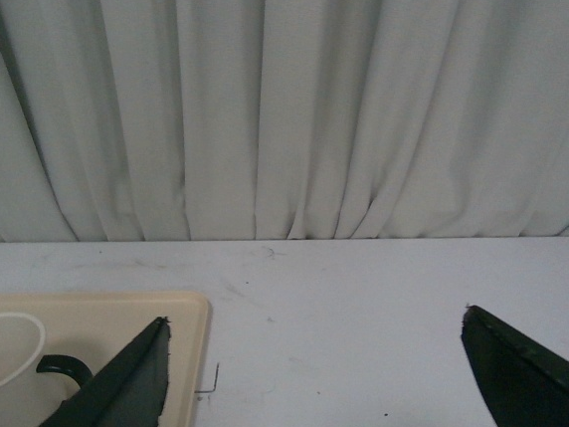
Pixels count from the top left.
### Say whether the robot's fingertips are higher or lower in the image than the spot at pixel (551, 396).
Higher.

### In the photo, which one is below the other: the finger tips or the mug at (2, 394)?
The mug at (2, 394).

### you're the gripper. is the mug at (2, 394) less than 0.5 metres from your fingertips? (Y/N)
Y.

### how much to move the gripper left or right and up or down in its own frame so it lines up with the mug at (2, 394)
0.204 metres to the left and 0.180 metres down.

